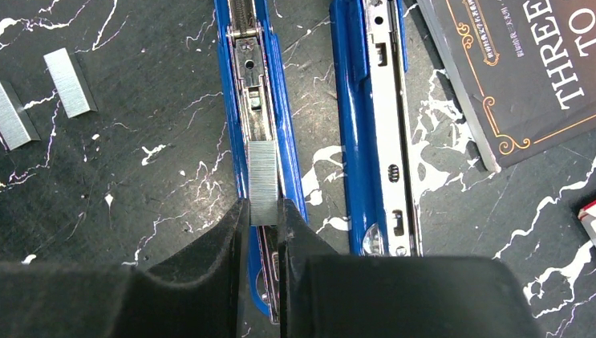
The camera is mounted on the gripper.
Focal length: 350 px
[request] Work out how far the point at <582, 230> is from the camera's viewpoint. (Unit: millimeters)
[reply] About 201 mm
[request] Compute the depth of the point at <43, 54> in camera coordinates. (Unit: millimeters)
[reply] About 176 mm
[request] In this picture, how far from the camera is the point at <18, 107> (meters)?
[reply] About 0.174 m
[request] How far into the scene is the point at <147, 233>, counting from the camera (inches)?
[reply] About 7.3 in
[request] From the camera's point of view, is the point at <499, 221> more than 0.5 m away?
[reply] No
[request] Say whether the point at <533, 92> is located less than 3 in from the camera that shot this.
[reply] No
